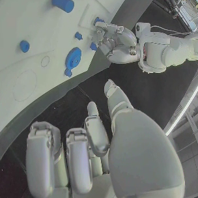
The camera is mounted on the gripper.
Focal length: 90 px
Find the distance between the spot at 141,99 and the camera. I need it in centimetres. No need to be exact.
101 centimetres
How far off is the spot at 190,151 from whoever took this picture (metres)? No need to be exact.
1.46 metres
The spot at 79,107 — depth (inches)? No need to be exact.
34 inches
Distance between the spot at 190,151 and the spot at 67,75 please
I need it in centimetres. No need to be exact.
333 centimetres
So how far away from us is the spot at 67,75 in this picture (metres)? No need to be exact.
0.29 metres
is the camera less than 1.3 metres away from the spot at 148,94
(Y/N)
Y
